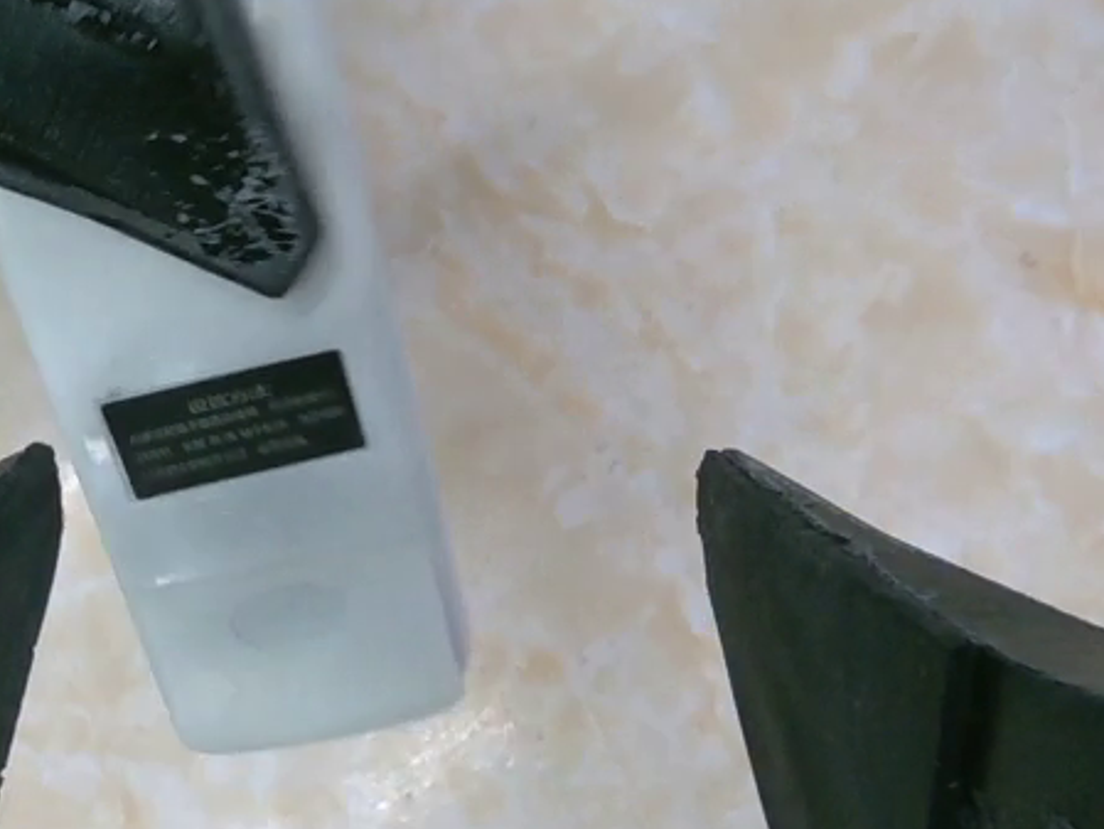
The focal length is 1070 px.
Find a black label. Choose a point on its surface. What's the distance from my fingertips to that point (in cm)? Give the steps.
Where the fingertips would meet: at (377, 471), depth ≈ 14.9 cm
Black label: at (249, 421), depth ≈ 15.7 cm
Forward = object depth - fingertip depth = 15.7 - 14.9 = 0.8 cm
Right of the fingertips ≈ -1.9 cm
Down from the fingertips ≈ -0.6 cm
Total distance = √(forward² + right² + down²) = √(0.8² + (-1.9)² + (-0.6)²) = 2.1 cm
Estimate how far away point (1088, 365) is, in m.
0.39
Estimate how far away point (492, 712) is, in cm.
36.2
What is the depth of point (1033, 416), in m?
0.39
